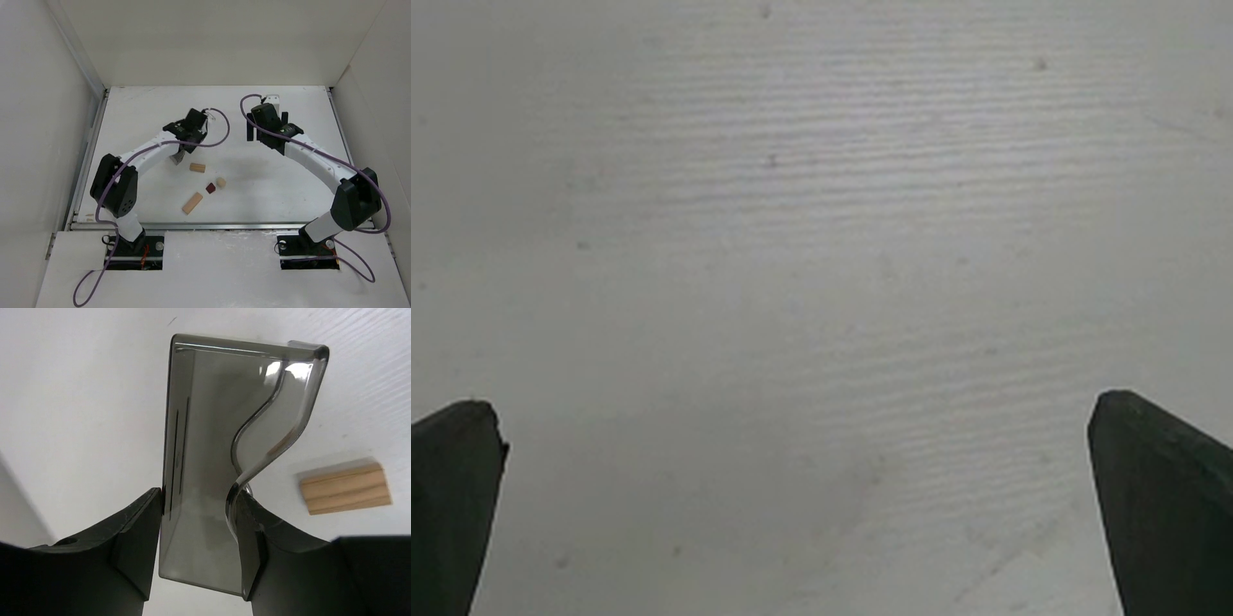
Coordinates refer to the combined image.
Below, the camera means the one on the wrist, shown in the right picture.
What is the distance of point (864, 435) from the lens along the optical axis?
304mm

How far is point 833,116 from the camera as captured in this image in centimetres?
30.2

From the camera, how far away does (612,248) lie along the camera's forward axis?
295 millimetres

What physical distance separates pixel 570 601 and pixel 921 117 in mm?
173

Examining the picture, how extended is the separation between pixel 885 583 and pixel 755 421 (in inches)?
2.43

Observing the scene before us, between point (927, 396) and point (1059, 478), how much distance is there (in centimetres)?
4.8

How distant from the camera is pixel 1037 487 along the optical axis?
0.31 meters

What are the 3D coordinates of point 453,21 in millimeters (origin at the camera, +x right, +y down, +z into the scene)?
(-104, -81, 288)

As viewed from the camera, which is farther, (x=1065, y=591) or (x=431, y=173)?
(x=1065, y=591)

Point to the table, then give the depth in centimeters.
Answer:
(825, 45), 30.1 centimeters

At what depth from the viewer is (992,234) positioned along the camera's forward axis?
0.31 meters

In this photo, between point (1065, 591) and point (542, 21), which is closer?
point (542, 21)

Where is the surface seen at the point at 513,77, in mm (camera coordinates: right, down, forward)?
(-87, -66, 291)

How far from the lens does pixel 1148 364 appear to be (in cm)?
31.4

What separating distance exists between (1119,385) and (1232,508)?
0.22m

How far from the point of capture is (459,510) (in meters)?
0.13

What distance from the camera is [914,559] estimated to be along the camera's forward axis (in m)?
0.31
